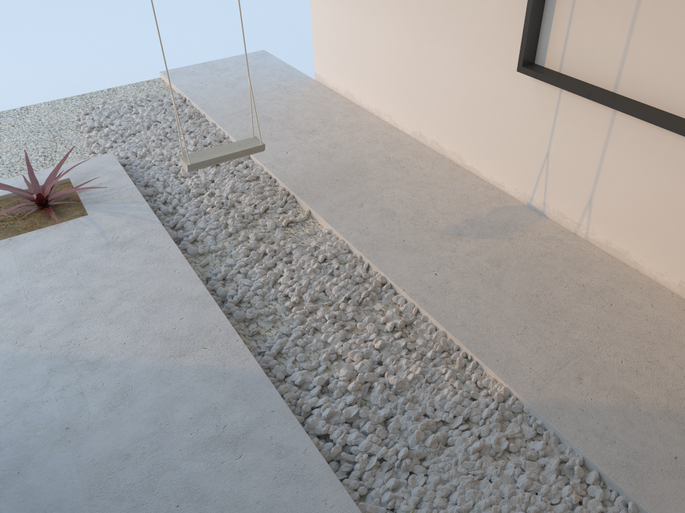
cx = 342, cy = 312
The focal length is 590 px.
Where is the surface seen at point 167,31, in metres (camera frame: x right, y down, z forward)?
(-2.66, -4.28, 8.99)

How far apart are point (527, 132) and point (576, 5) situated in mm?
701

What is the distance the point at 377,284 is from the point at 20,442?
1703 mm

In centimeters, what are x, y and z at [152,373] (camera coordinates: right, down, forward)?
(-79, 25, 246)

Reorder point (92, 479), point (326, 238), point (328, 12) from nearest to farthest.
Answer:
point (92, 479), point (326, 238), point (328, 12)

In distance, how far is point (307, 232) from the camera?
341 centimetres

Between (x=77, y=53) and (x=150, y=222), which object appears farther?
(x=77, y=53)

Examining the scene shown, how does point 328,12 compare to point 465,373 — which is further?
point 328,12

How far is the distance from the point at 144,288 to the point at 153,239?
0.44 meters

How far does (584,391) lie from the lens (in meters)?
2.38

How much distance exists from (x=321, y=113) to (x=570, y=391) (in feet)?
10.3

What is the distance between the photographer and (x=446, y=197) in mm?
3585

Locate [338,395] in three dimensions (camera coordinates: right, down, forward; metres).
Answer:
(-0.02, 0.34, 2.43)

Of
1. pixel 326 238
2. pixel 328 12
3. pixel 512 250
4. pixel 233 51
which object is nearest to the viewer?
pixel 512 250

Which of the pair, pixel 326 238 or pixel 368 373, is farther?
pixel 326 238

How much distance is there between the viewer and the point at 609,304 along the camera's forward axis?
9.13ft

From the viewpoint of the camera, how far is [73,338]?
264 centimetres

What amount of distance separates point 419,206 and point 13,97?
19.6ft

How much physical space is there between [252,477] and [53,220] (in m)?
2.27

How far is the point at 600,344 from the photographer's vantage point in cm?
258

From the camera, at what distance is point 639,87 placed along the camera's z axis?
259 centimetres

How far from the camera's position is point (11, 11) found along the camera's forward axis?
10281mm

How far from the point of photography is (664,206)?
272 centimetres
